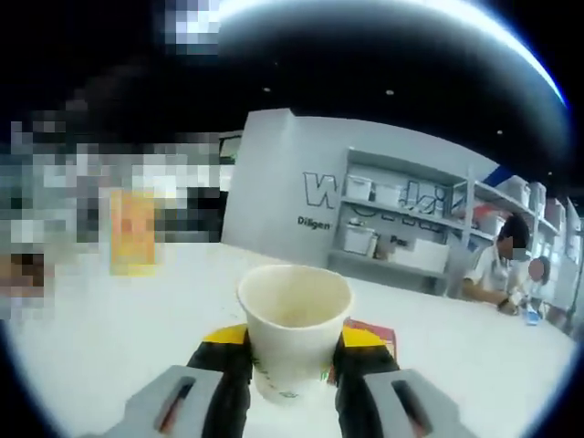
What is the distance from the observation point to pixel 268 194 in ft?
8.576

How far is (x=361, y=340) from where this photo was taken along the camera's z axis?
8.6 centimetres

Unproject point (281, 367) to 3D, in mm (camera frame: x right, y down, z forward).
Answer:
(-7, 63, 76)

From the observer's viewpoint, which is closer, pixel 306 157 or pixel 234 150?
pixel 306 157

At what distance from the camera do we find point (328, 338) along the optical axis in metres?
0.075

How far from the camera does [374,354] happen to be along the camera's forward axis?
7.2 centimetres

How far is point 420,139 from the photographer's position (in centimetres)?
217.6

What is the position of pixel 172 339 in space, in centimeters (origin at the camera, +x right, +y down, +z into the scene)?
(-20.6, 17.4, 23.5)

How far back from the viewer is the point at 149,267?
480 mm

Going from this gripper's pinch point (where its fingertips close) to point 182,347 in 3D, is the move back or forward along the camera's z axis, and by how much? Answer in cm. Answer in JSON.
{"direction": "forward", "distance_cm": 10.1}

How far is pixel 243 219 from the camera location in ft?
8.862

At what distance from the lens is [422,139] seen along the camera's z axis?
2.169 meters

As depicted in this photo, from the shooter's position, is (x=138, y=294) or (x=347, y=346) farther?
(x=138, y=294)

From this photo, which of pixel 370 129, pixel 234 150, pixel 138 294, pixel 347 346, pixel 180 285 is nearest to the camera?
pixel 347 346

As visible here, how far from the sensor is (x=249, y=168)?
2627 millimetres

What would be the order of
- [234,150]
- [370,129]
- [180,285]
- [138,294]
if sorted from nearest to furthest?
1. [138,294]
2. [180,285]
3. [370,129]
4. [234,150]

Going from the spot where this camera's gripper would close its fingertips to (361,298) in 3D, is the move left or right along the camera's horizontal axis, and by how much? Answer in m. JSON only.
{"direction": "right", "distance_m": 0.205}

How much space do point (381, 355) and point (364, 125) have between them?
294.1 centimetres

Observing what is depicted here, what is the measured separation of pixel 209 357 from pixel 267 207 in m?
2.624

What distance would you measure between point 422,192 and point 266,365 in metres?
2.840

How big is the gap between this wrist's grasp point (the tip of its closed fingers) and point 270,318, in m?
0.032

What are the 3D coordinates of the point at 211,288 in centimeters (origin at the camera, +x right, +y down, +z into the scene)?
(-22.7, 14.3, 46.6)

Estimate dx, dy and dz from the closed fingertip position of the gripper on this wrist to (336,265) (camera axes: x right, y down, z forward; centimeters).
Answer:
(46.5, 29.3, 208.4)

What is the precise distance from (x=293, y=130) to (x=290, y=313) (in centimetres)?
284.2

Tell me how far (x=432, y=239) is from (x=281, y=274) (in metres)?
2.741

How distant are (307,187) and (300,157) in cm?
44.8

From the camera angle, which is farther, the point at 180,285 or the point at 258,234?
the point at 258,234
